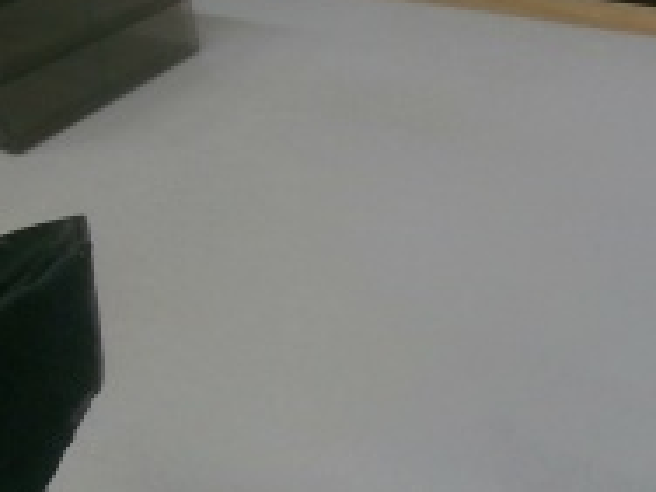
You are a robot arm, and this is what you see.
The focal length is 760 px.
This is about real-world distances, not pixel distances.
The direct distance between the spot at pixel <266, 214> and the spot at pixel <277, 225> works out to 0.4 inches.
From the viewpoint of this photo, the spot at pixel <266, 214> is 12.1 inches away.
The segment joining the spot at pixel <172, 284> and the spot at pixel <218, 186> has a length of 2.5 inches.
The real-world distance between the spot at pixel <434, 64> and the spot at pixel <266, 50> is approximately 4.0 inches.
